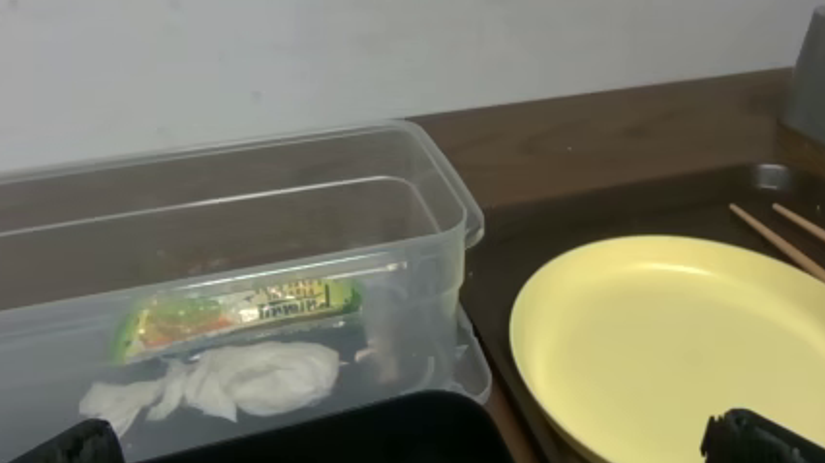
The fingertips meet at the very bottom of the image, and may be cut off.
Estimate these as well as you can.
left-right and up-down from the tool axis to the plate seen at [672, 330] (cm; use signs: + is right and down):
(+14.4, +13.0)
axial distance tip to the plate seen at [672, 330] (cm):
21.2
